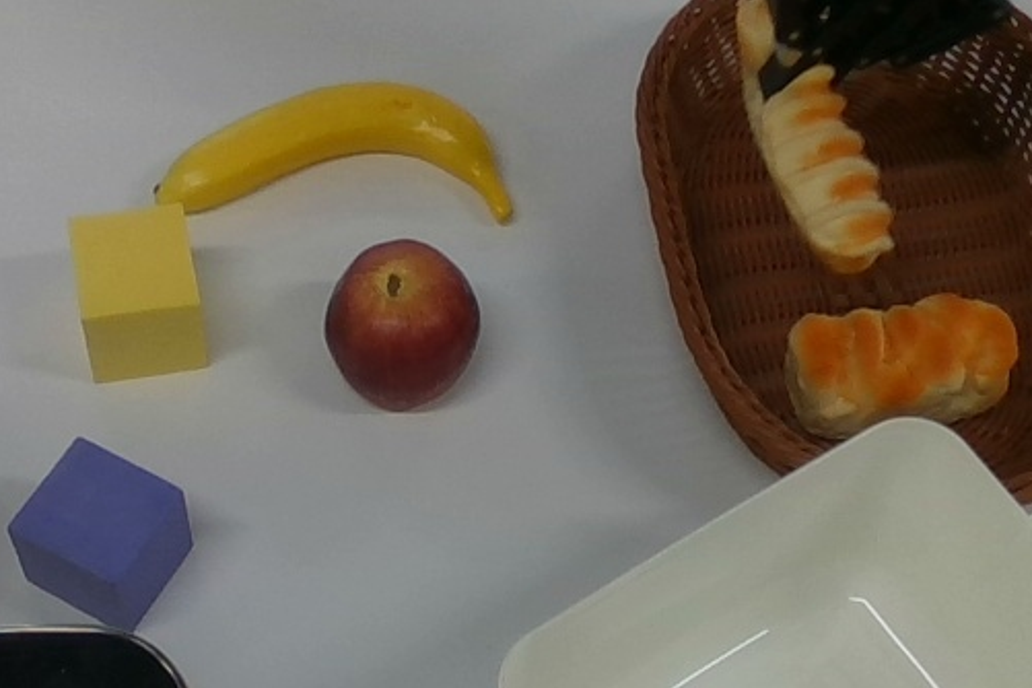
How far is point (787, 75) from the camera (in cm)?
90.7
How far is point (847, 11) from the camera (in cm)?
85.5
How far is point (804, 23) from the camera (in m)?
0.867
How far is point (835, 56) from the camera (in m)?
0.907
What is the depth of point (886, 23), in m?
0.871
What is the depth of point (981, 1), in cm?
87.4
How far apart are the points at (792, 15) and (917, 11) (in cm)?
5.9
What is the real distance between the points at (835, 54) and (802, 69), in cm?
2.3
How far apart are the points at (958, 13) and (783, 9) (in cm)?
9.2
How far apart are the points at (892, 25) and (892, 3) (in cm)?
1.1
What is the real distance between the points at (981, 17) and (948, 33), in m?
0.016
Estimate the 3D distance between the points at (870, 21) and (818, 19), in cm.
3.2
